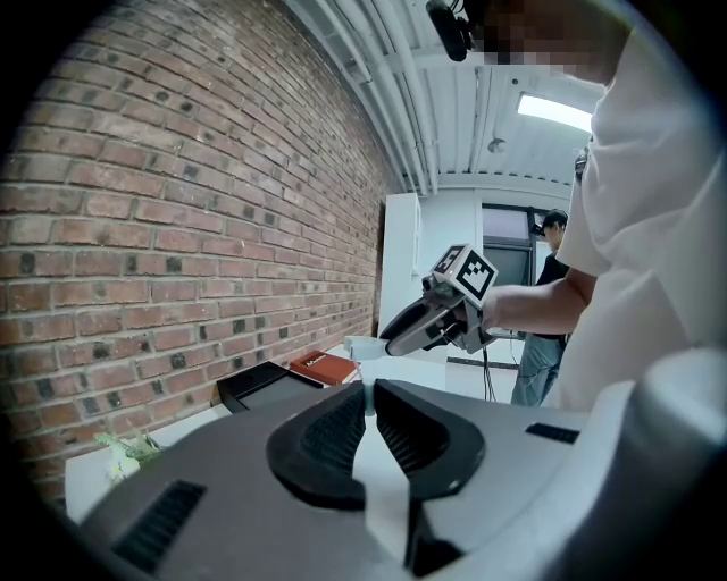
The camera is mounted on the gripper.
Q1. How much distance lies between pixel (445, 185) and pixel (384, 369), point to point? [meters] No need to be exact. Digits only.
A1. 2.79

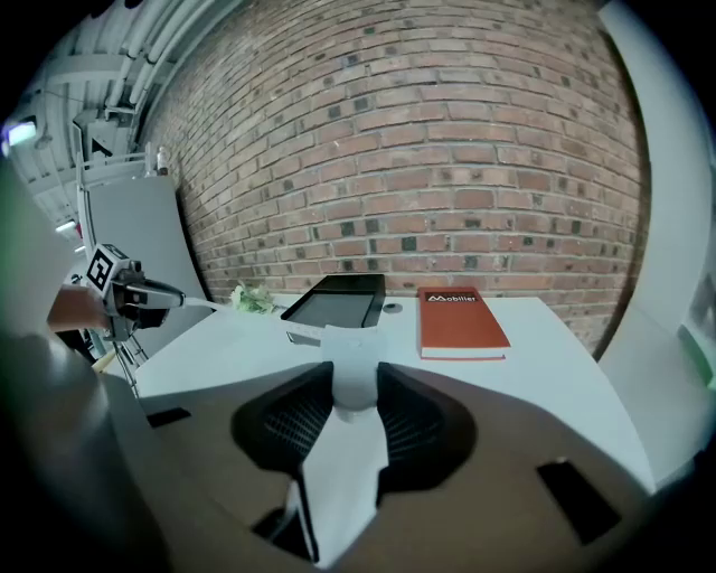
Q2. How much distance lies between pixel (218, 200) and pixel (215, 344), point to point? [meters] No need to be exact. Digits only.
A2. 0.63

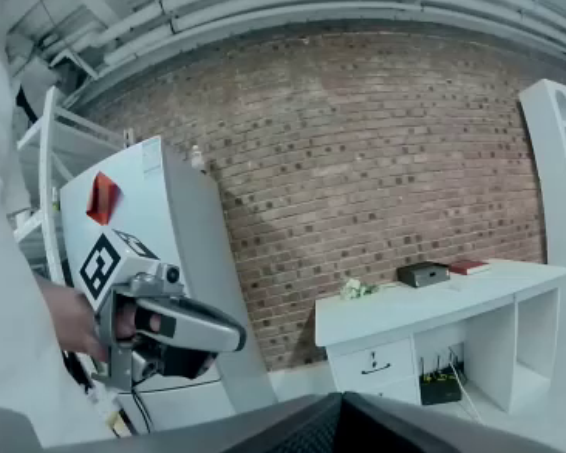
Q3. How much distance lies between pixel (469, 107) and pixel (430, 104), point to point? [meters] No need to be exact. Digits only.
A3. 0.30

